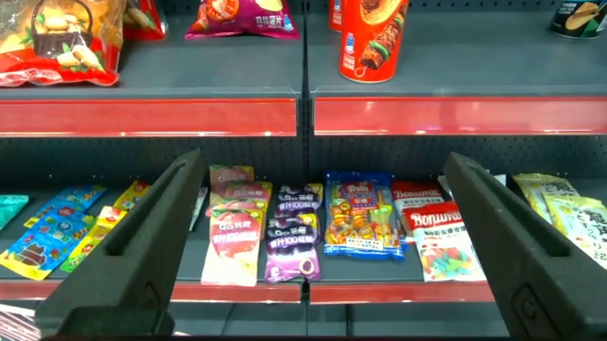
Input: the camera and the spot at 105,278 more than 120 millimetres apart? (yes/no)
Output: No.
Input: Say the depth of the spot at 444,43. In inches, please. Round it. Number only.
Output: 17
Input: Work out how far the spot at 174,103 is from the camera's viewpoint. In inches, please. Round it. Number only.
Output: 13
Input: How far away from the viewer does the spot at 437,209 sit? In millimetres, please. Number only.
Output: 681
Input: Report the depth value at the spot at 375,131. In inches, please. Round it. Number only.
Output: 13
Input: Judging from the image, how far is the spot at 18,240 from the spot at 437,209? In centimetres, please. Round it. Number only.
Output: 94
